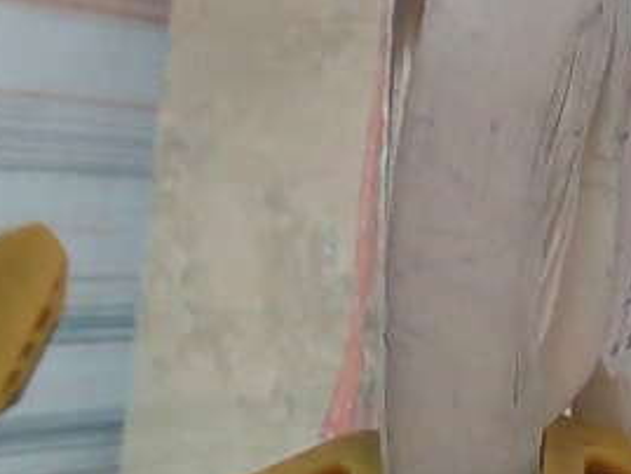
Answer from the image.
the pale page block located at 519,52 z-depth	7.1cm.
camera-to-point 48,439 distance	64.4cm.
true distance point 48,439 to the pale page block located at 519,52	61.8cm.
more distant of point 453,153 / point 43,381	Point 43,381.
